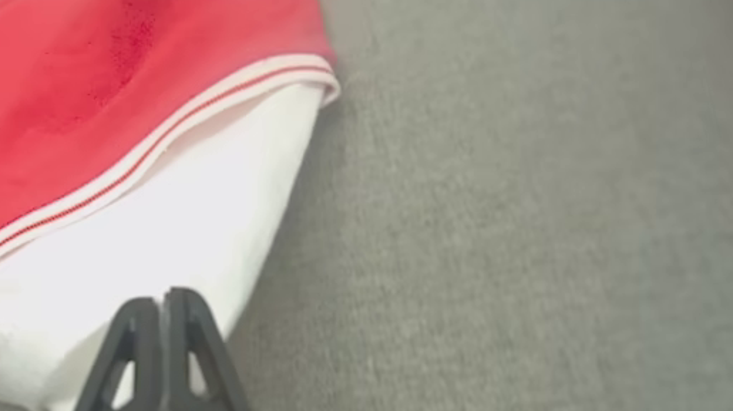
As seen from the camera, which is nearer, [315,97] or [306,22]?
[315,97]

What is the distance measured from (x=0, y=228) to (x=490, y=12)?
15.6cm

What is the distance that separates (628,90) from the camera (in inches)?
7.30

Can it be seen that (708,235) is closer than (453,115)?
Yes

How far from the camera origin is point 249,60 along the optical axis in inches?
8.23

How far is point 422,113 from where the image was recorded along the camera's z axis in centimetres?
20.0

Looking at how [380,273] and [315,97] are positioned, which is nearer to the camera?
[380,273]

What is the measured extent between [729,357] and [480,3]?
0.122 metres

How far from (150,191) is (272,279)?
4.0 cm

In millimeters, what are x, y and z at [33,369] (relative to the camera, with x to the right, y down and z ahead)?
(-76, 38, 149)

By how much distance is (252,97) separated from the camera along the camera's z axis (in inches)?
7.56

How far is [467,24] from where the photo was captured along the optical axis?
21.8 cm

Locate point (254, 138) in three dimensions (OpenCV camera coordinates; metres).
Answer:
(-0.029, -0.017, 0.182)

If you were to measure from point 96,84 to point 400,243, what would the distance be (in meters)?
0.132

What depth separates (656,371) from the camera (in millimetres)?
143

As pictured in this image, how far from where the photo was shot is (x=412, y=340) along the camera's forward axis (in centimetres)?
15.7

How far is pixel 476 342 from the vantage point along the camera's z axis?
0.154 meters

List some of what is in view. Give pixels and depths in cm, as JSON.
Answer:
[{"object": "white sleeve", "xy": [127, 253], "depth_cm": 16.1}]
